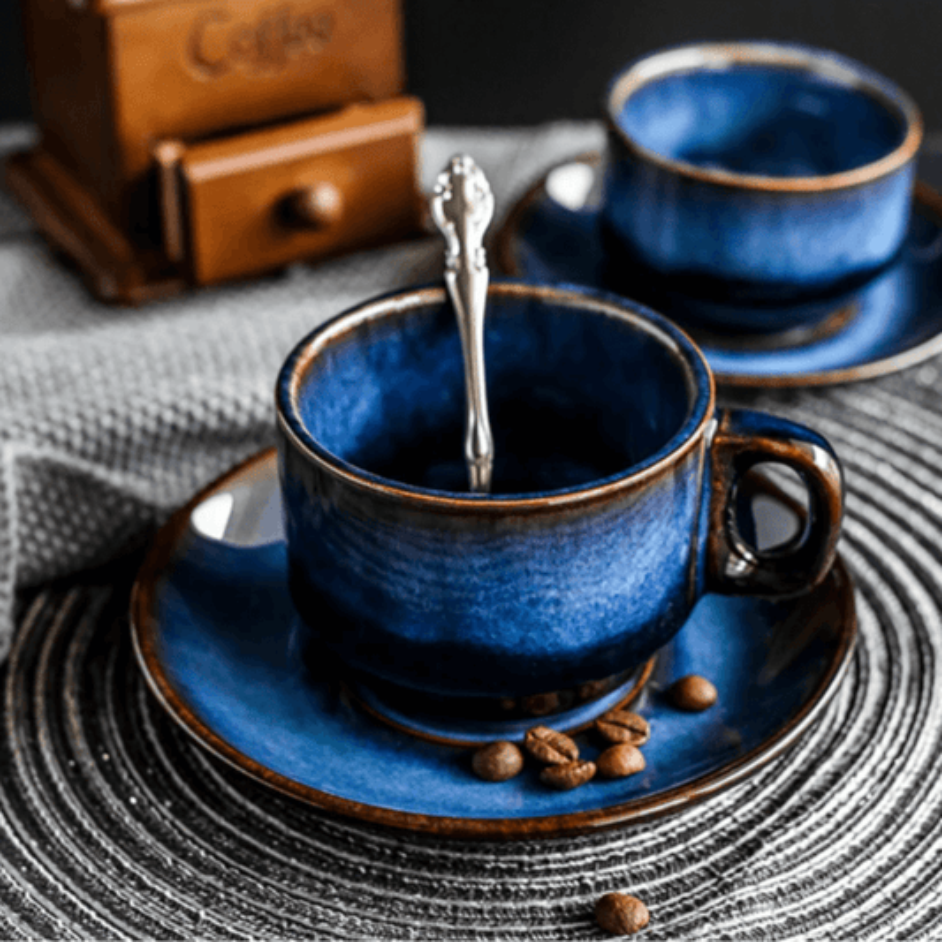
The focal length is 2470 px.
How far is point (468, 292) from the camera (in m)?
0.536
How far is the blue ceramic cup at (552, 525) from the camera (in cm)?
51.0
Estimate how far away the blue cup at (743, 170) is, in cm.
64.4
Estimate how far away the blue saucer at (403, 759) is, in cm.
52.6
